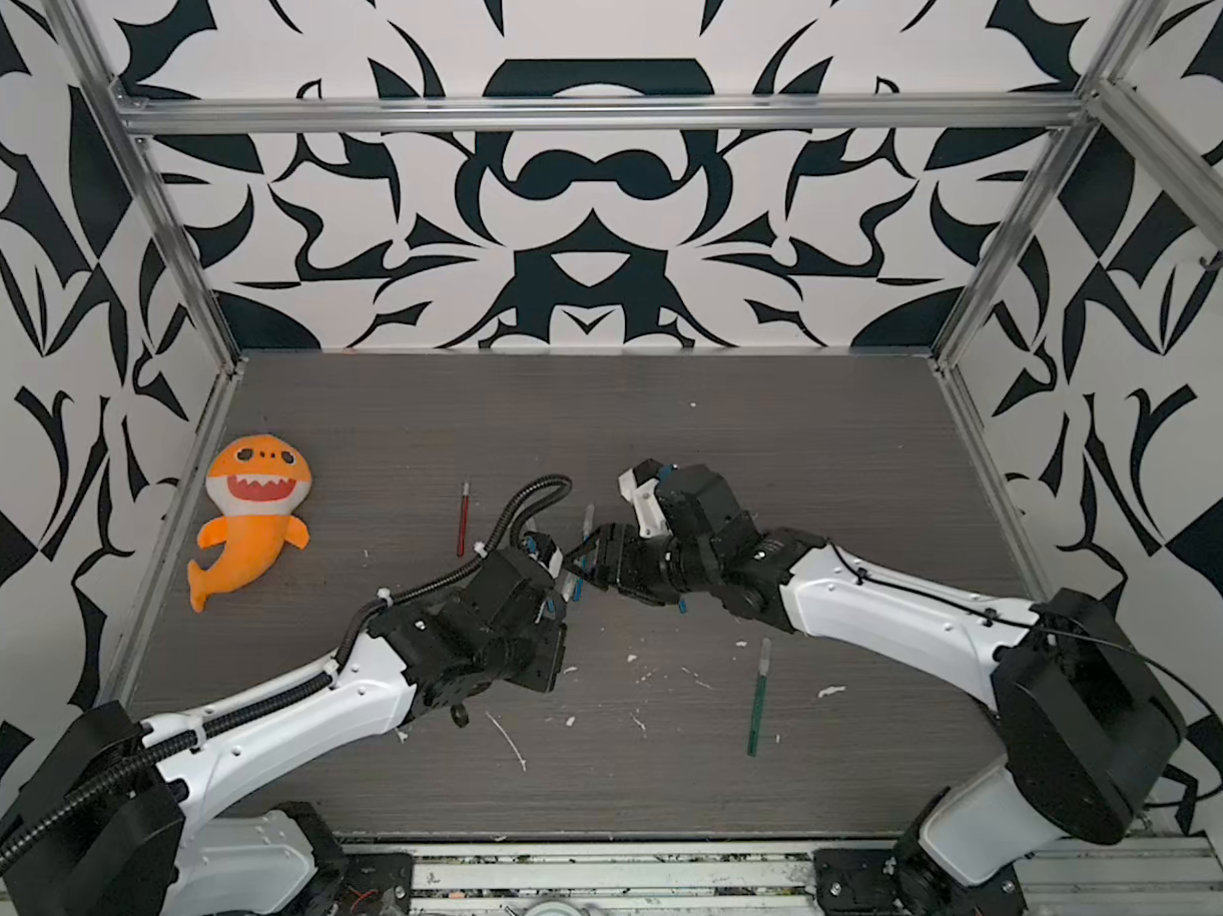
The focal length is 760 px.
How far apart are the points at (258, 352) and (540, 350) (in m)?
0.467
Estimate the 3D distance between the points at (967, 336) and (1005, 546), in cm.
36.4
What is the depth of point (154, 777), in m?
0.435
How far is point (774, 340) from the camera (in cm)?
126.9
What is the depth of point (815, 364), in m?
1.262
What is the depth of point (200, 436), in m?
1.186
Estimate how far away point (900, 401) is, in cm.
120.2
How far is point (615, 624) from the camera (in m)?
0.939
